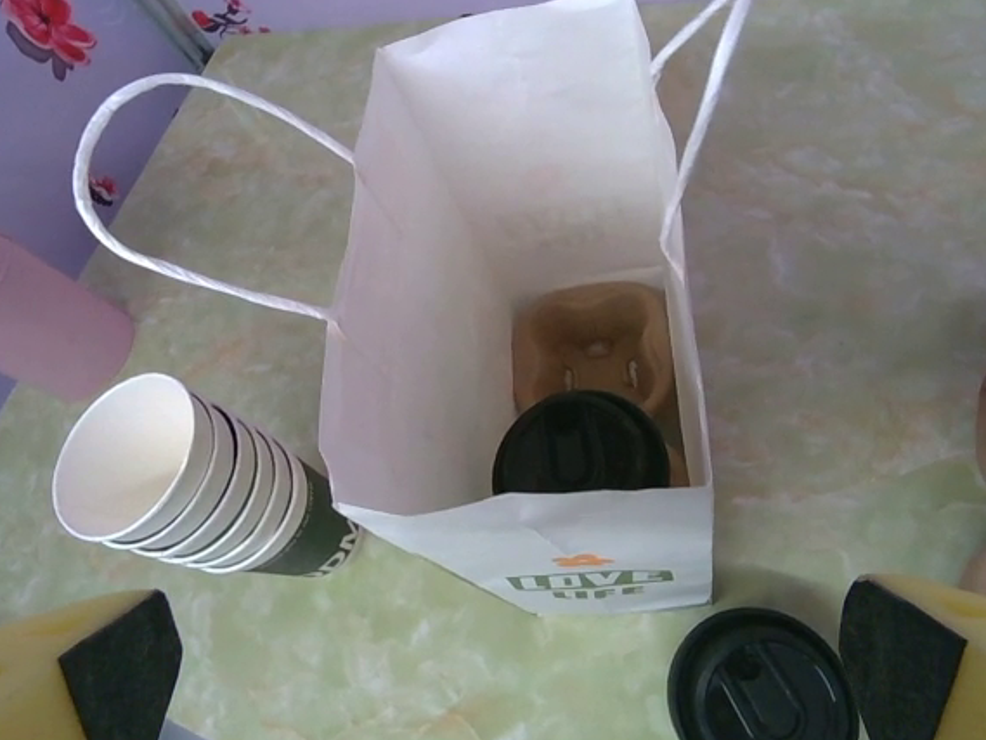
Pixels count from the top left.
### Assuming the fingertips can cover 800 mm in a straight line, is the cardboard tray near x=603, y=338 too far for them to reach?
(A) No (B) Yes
A

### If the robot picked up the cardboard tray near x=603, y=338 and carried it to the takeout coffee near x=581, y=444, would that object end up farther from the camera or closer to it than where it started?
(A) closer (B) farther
A

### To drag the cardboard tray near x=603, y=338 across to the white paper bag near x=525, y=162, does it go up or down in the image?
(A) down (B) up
B

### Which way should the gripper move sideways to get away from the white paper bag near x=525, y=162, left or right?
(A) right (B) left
B

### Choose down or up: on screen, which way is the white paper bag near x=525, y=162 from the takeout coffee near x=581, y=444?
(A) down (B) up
B

